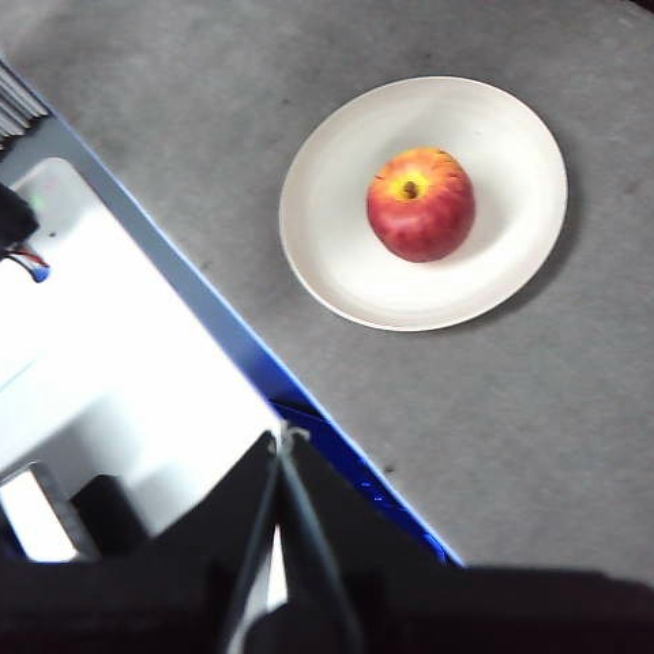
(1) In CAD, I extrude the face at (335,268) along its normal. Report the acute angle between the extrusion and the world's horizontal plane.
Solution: 76 degrees
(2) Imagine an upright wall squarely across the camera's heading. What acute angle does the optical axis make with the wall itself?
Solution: 22 degrees
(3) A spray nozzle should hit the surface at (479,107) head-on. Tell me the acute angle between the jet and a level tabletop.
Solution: 60 degrees
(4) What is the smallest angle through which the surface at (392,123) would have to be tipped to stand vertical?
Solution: 69 degrees
